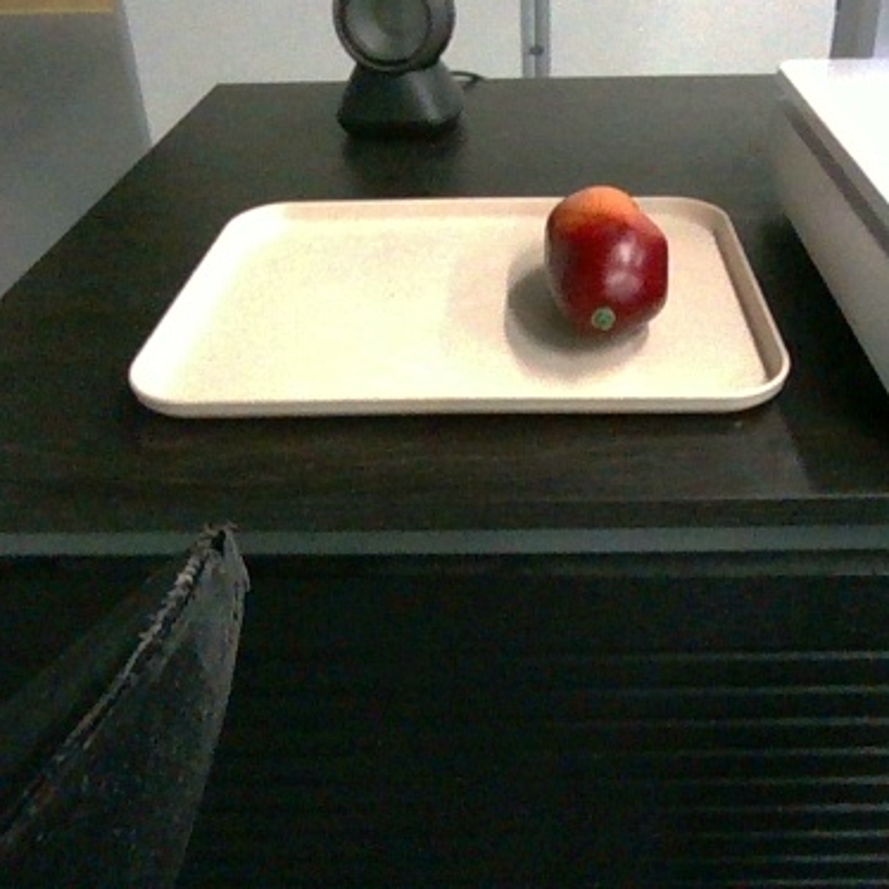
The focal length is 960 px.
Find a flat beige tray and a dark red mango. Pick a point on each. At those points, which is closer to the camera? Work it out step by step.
Flat beige tray: pixel (352, 322), depth ≈ 49.4 cm
Dark red mango: pixel (609, 257), depth ≈ 44.4 cm
Comparison: 44.4 < 49.4
Closer to the camera: dark red mango
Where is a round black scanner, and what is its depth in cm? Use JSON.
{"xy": [400, 43], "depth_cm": 72.0}
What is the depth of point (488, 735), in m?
0.419
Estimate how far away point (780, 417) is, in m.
0.412
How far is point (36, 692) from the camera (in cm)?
7.5
